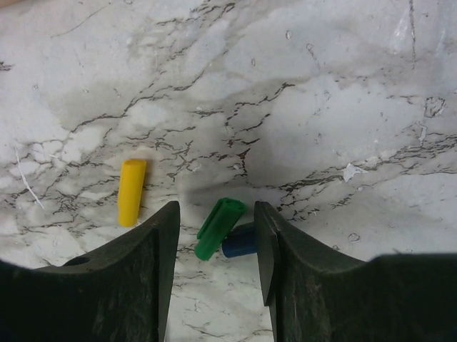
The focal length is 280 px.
Question: which direction should the gripper slide sideways so it gets farther from the yellow cap at (133, 167)?
Answer: right

Question: Versus the yellow cap at (133, 167), is the green cap at (227, 210) further right or further left in the image?
Answer: right

Question: Would the fingertips overshoot the level of the yellow cap at (133, 167) were the gripper moved 28 millimetres forward along its axis? Yes or no?
Answer: Yes

